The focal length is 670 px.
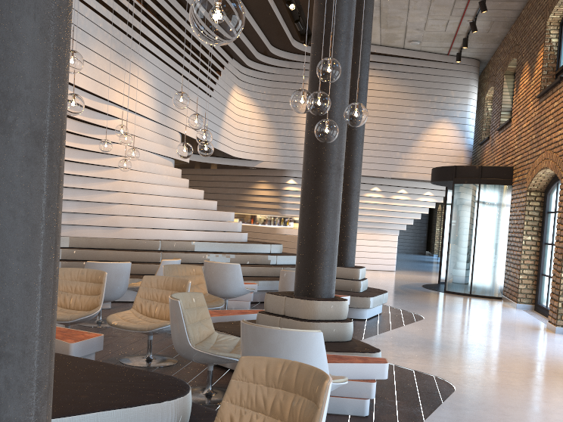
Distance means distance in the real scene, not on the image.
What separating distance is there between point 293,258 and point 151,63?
13.5 feet

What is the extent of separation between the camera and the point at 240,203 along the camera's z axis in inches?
777

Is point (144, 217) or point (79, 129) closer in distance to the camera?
point (79, 129)

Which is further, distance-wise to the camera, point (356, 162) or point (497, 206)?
point (497, 206)

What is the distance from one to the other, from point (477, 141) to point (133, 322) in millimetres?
15939

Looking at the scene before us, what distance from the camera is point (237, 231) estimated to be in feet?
39.9

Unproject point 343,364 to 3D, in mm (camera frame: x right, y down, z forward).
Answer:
(459, 1126, 4837)

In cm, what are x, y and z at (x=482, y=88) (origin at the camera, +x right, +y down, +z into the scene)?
(591, -358, 1977)

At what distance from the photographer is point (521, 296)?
40.3 feet

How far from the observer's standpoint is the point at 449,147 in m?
18.5

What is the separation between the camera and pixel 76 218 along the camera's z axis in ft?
32.5

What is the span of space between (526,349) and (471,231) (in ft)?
20.8

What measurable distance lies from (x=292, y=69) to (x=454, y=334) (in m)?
11.0

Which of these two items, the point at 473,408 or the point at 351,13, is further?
the point at 351,13

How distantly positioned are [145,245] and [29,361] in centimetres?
993

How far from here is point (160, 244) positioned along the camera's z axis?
10651mm

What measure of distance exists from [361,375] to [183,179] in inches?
305

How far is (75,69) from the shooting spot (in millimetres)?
4889

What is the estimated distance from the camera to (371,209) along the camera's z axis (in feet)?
64.0

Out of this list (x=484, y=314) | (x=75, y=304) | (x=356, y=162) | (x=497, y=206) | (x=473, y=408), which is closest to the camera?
(x=473, y=408)

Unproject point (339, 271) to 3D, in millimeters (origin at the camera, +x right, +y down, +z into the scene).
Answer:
(884, 920, 10131)

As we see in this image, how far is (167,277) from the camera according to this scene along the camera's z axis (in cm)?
643

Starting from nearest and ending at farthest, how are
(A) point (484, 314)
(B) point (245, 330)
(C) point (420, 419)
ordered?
1. (B) point (245, 330)
2. (C) point (420, 419)
3. (A) point (484, 314)
